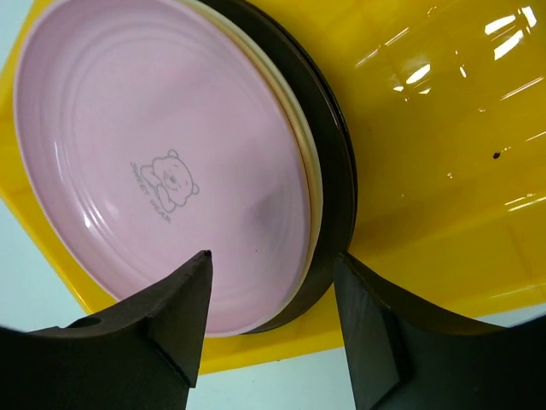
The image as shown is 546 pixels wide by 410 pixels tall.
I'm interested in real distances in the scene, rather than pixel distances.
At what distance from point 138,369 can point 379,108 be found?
16.5 cm

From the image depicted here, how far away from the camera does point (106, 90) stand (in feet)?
0.63

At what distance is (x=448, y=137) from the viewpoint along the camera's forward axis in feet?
0.57

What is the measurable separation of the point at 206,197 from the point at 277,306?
7.2cm

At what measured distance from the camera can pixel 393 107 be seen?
17.8 centimetres

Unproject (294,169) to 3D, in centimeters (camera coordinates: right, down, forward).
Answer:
(0.7, -1.7, 14.2)

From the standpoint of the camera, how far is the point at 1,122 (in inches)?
10.01

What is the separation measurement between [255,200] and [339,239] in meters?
0.05

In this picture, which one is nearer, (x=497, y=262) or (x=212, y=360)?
(x=497, y=262)

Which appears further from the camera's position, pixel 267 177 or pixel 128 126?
pixel 128 126

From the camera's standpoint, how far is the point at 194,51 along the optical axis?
15.1 cm

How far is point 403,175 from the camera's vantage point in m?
0.19

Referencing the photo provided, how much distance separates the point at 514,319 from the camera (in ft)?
0.64

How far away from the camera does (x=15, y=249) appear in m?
0.42

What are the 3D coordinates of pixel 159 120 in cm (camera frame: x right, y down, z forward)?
(-6.6, -4.9, 18.5)

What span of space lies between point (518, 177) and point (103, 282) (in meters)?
0.27
